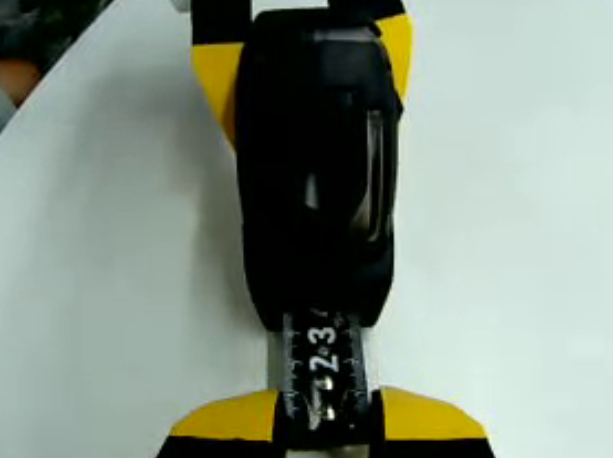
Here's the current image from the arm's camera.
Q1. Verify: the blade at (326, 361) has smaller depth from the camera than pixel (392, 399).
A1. no

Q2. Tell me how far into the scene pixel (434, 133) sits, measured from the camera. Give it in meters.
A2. 0.231 m

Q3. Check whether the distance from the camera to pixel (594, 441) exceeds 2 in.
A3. yes

